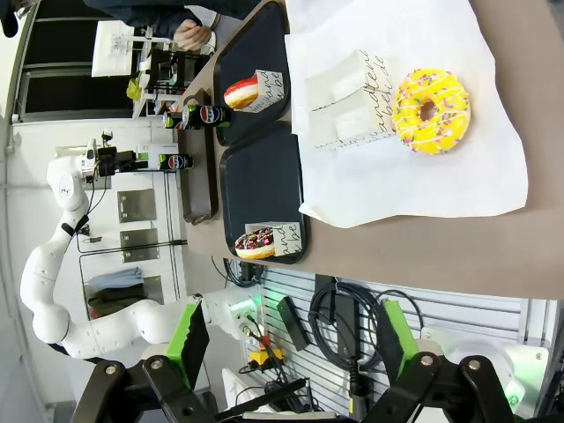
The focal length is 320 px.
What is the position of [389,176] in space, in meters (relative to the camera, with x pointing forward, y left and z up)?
(0.383, -0.139, 0.056)

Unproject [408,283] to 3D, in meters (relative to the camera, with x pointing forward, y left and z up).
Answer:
(0.381, -0.167, -0.079)

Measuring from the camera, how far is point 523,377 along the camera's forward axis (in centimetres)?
28.7

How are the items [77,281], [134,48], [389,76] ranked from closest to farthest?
[389,76]
[134,48]
[77,281]

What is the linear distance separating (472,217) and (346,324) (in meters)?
0.350

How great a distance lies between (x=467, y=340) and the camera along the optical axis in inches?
14.54

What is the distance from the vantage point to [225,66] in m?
0.707

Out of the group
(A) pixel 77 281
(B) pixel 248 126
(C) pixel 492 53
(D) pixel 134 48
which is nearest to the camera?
(C) pixel 492 53

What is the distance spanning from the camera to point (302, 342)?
2.304 feet

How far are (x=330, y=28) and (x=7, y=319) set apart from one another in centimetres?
369.9

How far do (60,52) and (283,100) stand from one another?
3841 millimetres

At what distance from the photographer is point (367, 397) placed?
1.890 feet

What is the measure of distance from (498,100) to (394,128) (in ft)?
0.444

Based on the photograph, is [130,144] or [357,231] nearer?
[357,231]

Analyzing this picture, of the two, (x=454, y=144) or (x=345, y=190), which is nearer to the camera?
(x=454, y=144)

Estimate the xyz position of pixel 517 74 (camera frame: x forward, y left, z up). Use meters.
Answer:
(0.234, -0.242, 0.148)

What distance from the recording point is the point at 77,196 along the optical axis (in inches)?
32.63

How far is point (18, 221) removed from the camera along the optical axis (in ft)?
8.561

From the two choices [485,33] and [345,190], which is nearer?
[485,33]

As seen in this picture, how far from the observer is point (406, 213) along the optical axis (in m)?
0.367

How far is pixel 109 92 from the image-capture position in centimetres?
310.0

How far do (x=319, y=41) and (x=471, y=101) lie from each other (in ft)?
0.843

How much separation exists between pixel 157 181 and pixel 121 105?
1.003 m
